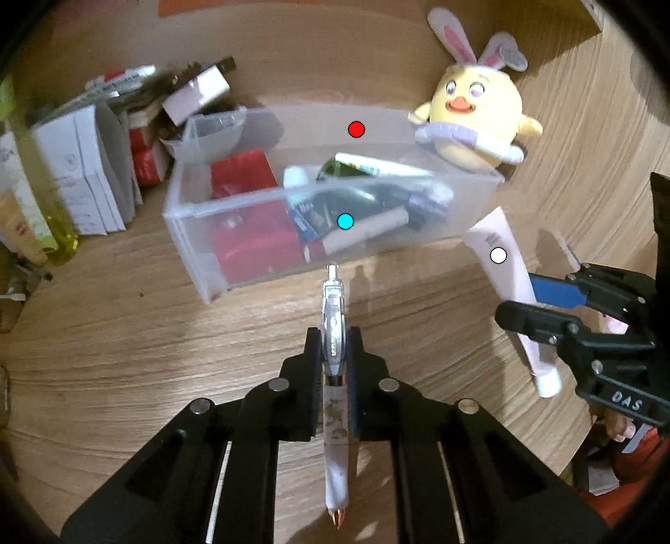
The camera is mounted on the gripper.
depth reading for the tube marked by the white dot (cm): 13.3
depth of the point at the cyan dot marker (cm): 15.9
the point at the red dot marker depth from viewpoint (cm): 26.6
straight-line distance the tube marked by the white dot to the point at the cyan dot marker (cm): 9.8
